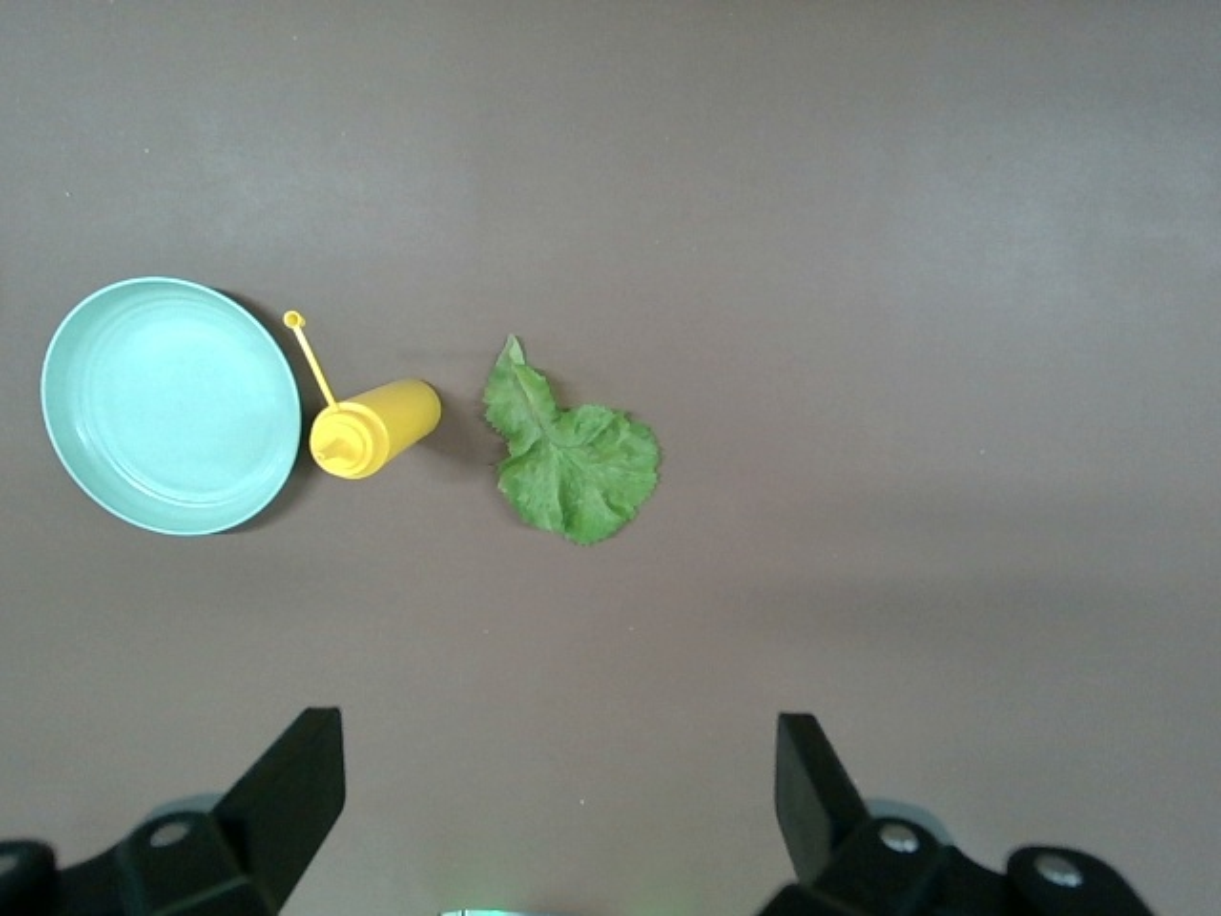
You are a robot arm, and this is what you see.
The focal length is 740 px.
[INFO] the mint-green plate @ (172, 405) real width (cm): 19.9
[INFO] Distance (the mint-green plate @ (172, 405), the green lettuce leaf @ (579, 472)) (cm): 32.5
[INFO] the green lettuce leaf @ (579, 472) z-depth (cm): 57.7
